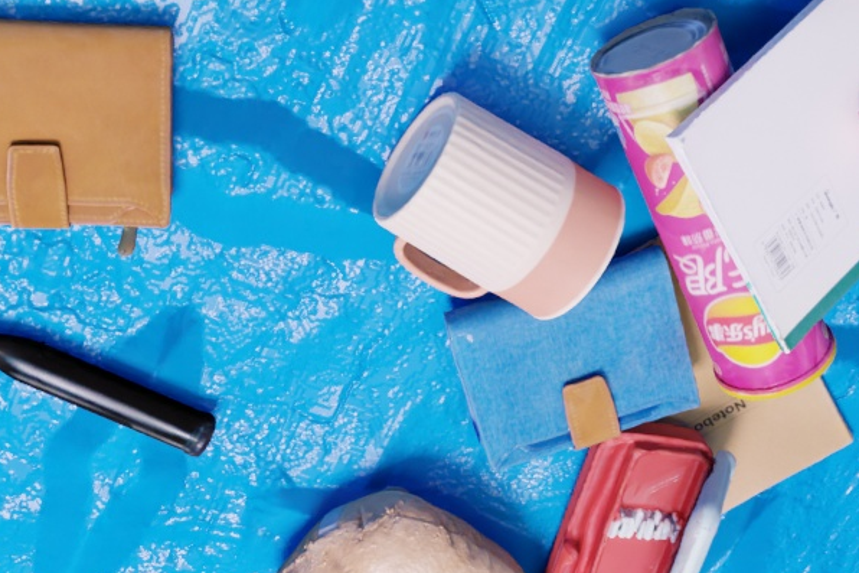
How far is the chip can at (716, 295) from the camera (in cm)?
71.4
